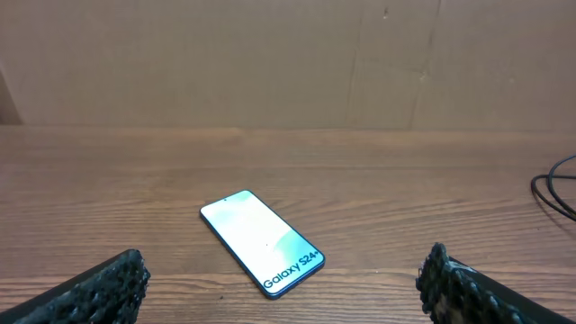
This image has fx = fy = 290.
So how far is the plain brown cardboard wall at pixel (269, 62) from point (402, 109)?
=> The straight-line distance between the plain brown cardboard wall at pixel (269, 62) and point (402, 109) is 297 mm.
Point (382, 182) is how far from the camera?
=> Point (382, 182) appears at a camera distance of 451 mm.
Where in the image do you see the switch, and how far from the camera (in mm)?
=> I don't see the switch anywhere in the frame.
